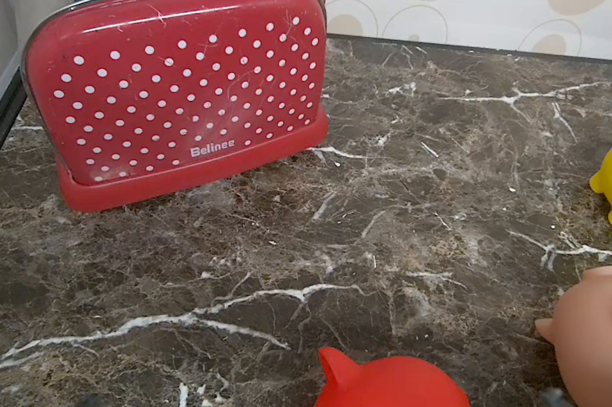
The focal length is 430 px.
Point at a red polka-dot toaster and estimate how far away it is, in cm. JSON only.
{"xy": [173, 22], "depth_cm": 31.2}
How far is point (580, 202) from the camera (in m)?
0.503
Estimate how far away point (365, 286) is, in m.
0.412
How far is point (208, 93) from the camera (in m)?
0.367
